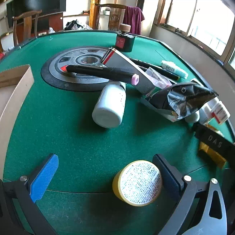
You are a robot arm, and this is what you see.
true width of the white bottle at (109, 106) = 1.3 inches
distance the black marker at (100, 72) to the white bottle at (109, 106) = 3.0 inches
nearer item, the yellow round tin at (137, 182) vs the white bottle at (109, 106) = the yellow round tin
